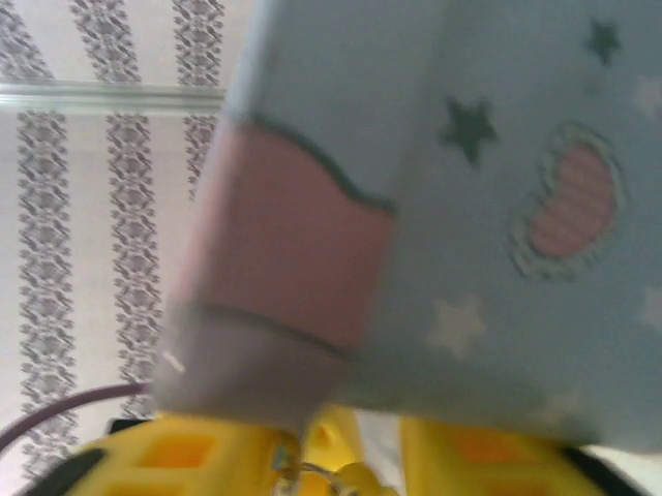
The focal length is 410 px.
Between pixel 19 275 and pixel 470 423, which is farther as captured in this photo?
pixel 19 275

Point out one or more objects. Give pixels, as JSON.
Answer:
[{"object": "tin", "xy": [464, 208]}]

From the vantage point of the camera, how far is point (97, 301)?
67.0 centimetres

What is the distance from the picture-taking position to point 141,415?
654mm

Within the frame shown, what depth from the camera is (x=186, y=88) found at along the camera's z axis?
29.73 inches

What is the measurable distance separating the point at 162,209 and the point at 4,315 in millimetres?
290

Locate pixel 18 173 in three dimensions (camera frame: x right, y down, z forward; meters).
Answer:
(-0.521, -0.132, 0.670)

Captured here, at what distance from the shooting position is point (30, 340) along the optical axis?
0.629m

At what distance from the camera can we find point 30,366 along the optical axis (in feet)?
2.042

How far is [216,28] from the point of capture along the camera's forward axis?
2.037 feet

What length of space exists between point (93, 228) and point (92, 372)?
23.8 cm

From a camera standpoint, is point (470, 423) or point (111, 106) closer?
point (470, 423)

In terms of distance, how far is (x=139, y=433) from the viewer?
2.73 inches

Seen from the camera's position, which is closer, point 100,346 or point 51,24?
point 51,24

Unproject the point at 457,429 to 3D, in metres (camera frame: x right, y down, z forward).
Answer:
(0.022, 0.030, 0.069)

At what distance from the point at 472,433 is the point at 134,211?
75.5cm

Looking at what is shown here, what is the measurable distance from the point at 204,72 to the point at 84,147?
24.9cm

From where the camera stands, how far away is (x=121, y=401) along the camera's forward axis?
2.132ft
